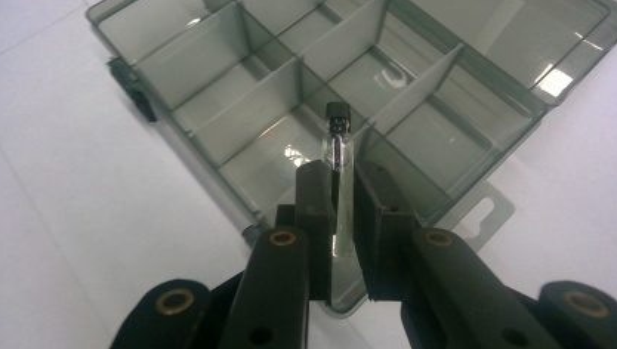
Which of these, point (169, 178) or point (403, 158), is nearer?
point (403, 158)

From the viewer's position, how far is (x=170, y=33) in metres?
0.20

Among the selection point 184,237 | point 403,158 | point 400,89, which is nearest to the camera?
point 403,158

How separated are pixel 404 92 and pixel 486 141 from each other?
0.227 feet

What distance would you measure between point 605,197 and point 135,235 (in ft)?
0.82

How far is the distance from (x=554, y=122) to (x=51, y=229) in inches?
11.26

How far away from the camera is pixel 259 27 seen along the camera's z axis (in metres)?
0.16

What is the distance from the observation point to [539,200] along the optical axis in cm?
16.9

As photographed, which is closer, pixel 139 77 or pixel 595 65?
pixel 139 77

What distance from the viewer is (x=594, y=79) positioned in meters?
0.19

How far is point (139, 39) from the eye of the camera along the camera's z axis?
0.18 m

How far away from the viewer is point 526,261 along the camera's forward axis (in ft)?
0.52

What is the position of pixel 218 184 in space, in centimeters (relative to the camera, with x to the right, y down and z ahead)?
(-5.0, 0.5, 17.7)

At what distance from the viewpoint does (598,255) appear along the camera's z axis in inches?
6.29

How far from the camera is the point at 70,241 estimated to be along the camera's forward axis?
16.9 centimetres

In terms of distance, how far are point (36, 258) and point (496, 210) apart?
0.23m

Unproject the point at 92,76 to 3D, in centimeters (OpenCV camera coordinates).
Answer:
(-13.7, -6.2, 20.2)
